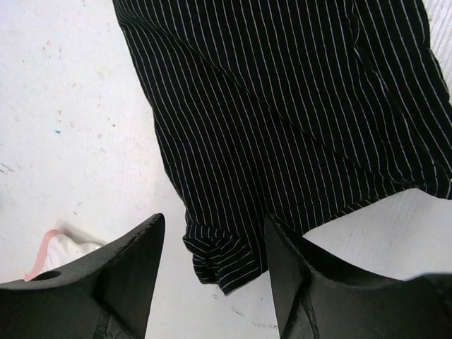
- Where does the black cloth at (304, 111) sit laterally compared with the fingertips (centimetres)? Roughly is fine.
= right 5
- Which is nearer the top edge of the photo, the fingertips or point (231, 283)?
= the fingertips
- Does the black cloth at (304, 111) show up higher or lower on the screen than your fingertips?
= higher
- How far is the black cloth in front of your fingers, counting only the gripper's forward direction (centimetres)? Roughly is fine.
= 5
